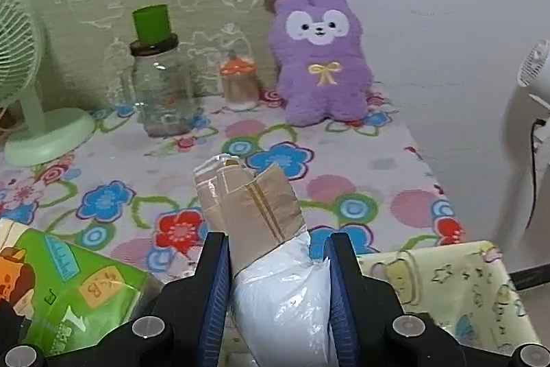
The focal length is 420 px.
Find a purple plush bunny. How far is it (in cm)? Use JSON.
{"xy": [315, 29], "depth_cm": 58.7}
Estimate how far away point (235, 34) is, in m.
0.685
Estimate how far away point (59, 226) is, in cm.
44.2
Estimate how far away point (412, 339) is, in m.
0.073
